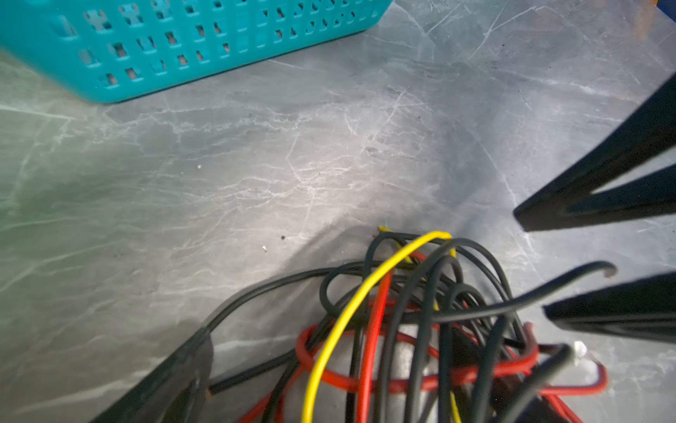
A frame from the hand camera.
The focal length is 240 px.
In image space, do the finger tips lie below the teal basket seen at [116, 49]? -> Yes.
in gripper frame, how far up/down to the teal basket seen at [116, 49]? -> Move 3.9 inches up.
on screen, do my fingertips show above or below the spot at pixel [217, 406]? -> The fingertips appear above the spot at pixel [217, 406] in the photo.
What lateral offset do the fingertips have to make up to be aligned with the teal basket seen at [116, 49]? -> About 3.4 inches to the left.
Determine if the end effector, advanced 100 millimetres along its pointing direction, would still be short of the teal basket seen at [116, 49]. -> No
